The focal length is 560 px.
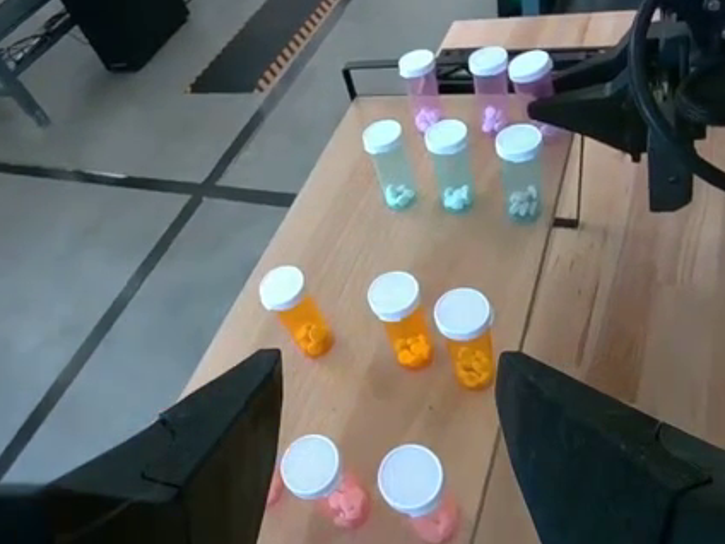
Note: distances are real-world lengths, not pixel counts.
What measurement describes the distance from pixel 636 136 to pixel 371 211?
18.0cm

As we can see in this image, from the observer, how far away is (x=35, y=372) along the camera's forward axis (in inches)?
73.76

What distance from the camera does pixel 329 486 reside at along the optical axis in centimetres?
23.2

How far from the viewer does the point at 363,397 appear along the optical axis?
0.318 meters

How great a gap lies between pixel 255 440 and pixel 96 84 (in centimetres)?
369.2

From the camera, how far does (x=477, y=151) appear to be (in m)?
0.425

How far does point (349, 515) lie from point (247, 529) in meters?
0.204

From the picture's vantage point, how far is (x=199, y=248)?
2.050m

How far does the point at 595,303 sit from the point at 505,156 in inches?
8.45

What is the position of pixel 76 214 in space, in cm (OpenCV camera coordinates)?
(-127.3, -25.4, 242.3)

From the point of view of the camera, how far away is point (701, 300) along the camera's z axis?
46.0 cm

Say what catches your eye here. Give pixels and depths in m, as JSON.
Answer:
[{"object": "shelf", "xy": [346, 250], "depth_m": 0.396}, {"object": "medicine bottles", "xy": [399, 319], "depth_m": 0.282}]

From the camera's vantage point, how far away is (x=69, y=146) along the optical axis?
285.2 centimetres

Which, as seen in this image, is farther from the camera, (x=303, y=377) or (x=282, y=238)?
(x=282, y=238)

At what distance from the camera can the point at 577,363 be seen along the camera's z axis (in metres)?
0.455

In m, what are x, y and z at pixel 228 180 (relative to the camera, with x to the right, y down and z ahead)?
(-0.552, -0.375, 2.269)

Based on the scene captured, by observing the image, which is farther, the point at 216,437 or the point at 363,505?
the point at 363,505

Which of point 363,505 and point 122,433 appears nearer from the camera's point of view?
point 363,505
